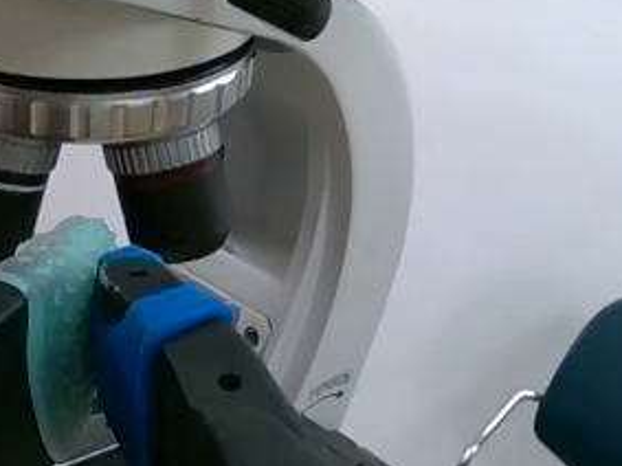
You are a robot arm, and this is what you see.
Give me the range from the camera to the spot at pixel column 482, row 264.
Around 1165mm.
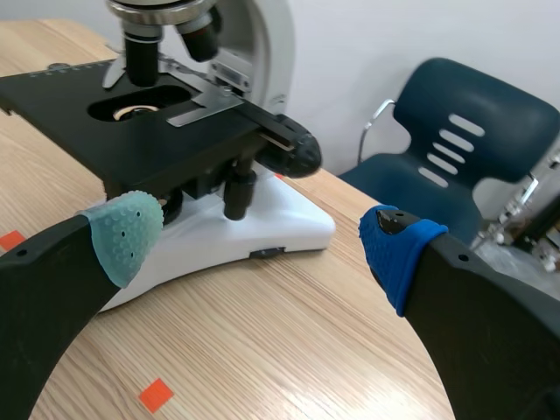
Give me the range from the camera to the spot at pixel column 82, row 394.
Around 253mm.
